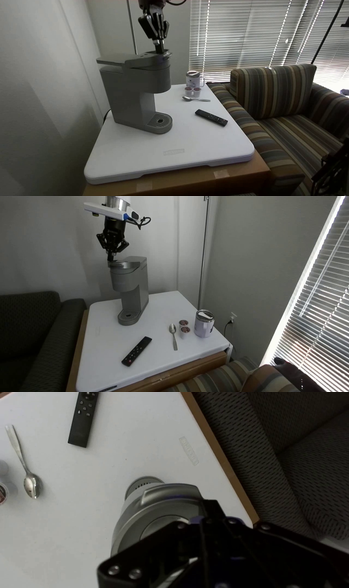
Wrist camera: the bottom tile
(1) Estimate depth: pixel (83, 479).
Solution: About 470 millimeters.
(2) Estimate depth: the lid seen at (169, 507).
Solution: About 184 millimeters.
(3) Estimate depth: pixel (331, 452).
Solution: About 693 millimeters.
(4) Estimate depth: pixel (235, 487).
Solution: About 573 millimeters.
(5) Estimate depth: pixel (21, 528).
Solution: About 464 millimeters.
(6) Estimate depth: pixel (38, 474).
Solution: About 451 millimeters.
